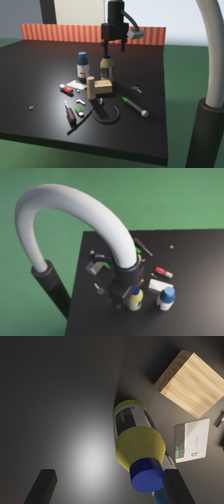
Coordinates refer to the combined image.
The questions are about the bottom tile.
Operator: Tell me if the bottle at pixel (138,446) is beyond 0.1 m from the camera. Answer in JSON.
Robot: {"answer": true}
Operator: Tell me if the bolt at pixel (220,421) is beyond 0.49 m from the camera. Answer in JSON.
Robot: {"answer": false}
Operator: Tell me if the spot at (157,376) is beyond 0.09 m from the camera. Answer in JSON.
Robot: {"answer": true}
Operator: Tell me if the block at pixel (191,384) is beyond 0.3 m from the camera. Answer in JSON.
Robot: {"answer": false}
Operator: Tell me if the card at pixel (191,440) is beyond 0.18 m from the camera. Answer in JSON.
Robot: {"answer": true}
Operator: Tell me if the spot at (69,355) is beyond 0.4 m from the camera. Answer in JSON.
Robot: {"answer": false}
